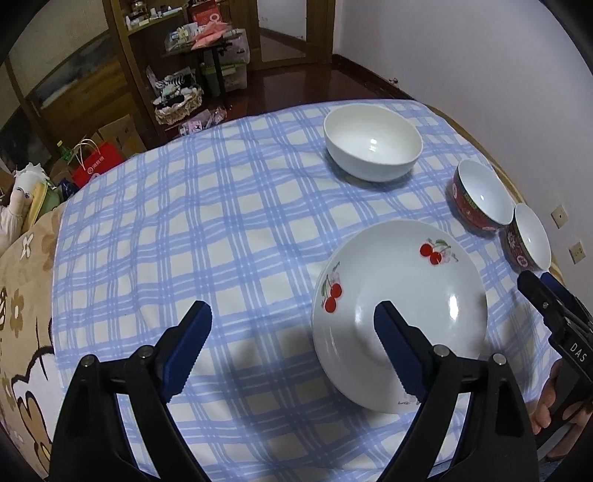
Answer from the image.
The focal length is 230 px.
**Question:** What's the 3D distance pixel <311, 397> to pixel <221, 251>?
**Answer:** 181 mm

**Question:** 430 mm — is pixel <221, 251> closer than that to the camera?
**Answer:** yes

**Question:** which one is more distant pixel <398, 81> or pixel <134, 276>
**Answer:** pixel <398, 81>

**Question:** Depth of pixel <311, 397> from the viewer?
**Answer:** 177 mm

